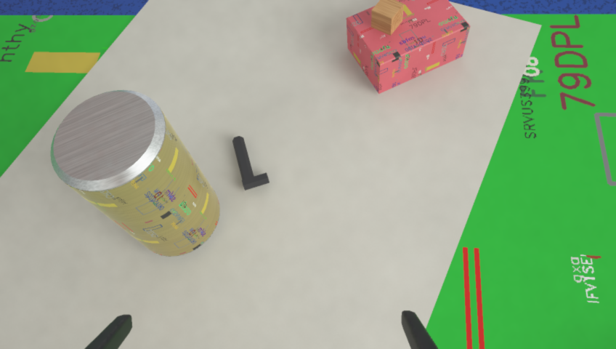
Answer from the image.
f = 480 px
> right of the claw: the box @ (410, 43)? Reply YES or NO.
YES
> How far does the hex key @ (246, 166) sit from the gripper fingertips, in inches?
Roughly 10.9 in.
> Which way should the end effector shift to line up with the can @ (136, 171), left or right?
It's left for the can @ (136, 171).
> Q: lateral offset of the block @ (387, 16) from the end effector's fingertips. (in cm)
Roughly 7.1 cm right for the block @ (387, 16).
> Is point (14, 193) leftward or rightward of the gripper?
I'd say left.
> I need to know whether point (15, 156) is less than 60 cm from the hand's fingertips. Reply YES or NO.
YES
